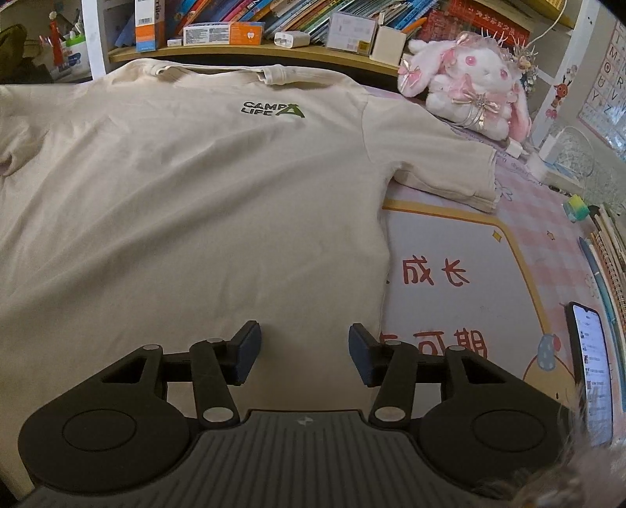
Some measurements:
For the spot at pixel (x=357, y=376) and the spot at pixel (x=311, y=431), how much farther from the camera is the first in inches? Digits only.
4.1

Which would the camera see as farther away: the spot at pixel (x=432, y=242) or the spot at pixel (x=412, y=289)?
spot at pixel (x=432, y=242)

Please give distance of the spot at pixel (x=538, y=360) from the spot at pixel (x=311, y=431). Give it in inches. Digits only.
9.2

Where along the depth axis is the spot at pixel (x=538, y=360), counting from the camera in inches? Digits only.
6.8

